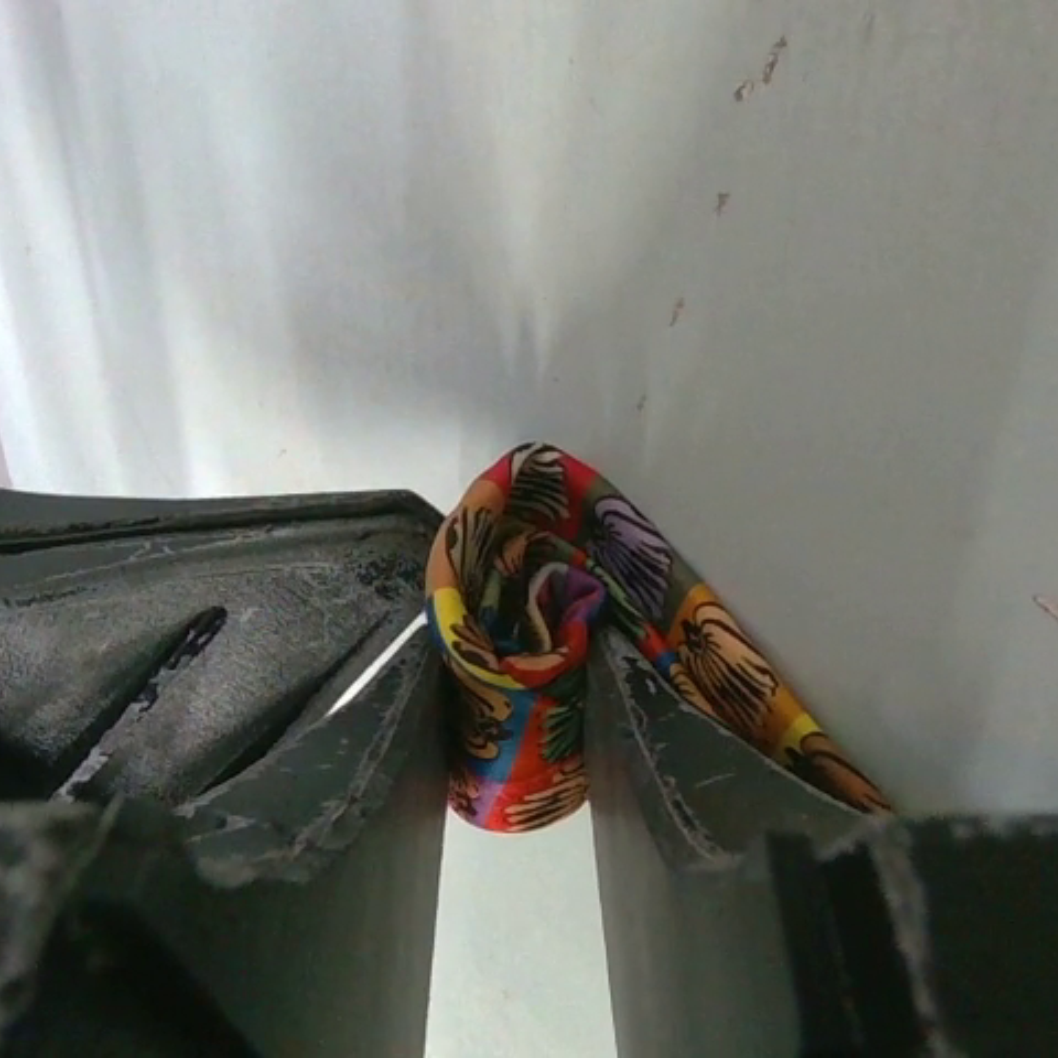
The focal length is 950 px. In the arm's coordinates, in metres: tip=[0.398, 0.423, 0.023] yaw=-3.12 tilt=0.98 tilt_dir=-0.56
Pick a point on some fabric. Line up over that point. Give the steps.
Fabric: pixel (554, 560)
Going straight down, the gripper lands at: (578, 618)
Offset right in the picture ≈ 0.006 m (as if seen from straight overhead; perspective puts the point's pixel left of the landing spot)
Offset up in the picture ≈ 0.017 m
Picture right, in the arm's axes = (cos(yaw), sin(yaw)) = (cos(-3.12), sin(-3.12)) = (-1.000, -0.022)
Picture up, in the arm's axes = (-sin(yaw), cos(yaw)) = (0.022, -1.000)
Move = offset right × picture right + offset up × picture up = 0.006 × (-1.000, -0.022) + 0.017 × (0.022, -1.000) = (-0.006, -0.017) m
Target = tip + move = (0.398, 0.423) + (-0.006, -0.017) = (0.392, 0.406) m
Distance to move = √((-0.006)² + (-0.017)²) = 0.018 m
Lined up to begin with (within 0.02 m)? 0.018 < 0.02, so yes
